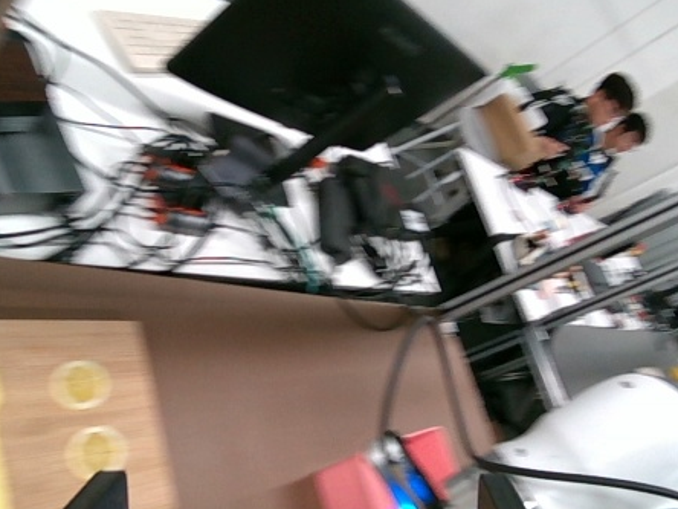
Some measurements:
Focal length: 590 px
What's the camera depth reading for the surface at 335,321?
116.4 centimeters
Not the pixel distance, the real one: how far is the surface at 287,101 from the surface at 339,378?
51.5 centimeters
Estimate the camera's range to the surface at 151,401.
75.7 centimeters
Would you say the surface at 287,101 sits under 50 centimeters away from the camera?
no
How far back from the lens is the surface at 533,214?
281.5 centimeters
